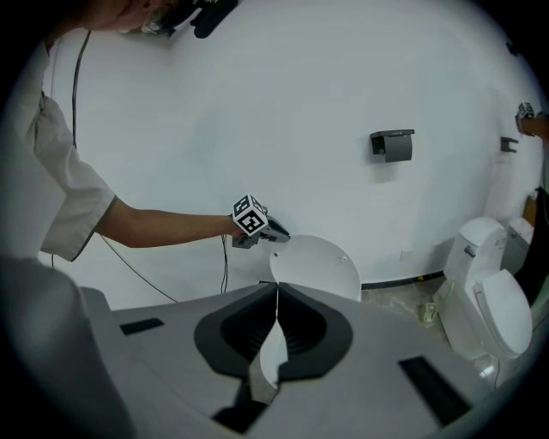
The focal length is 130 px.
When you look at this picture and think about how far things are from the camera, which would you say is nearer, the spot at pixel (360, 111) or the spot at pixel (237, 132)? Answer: the spot at pixel (360, 111)
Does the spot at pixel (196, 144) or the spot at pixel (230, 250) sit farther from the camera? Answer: the spot at pixel (230, 250)
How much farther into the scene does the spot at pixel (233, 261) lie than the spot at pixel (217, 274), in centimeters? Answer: 16.6 cm
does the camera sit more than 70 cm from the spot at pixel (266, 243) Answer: yes
